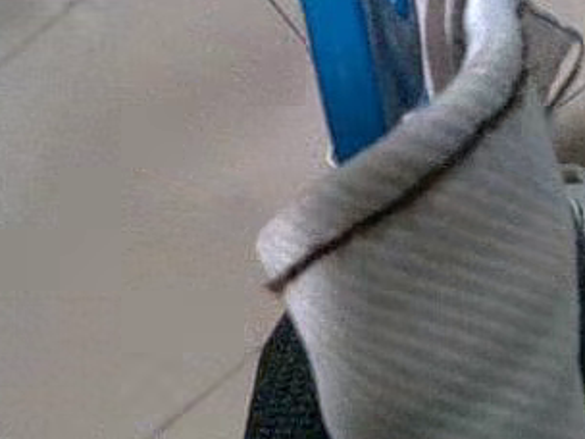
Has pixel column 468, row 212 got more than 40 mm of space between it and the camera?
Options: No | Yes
Yes

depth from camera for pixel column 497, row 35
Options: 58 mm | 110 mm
58 mm

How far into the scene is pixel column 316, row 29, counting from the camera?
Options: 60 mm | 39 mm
60 mm

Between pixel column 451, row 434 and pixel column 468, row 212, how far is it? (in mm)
17 mm

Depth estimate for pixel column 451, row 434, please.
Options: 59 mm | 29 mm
59 mm

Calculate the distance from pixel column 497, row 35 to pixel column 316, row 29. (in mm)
14 mm

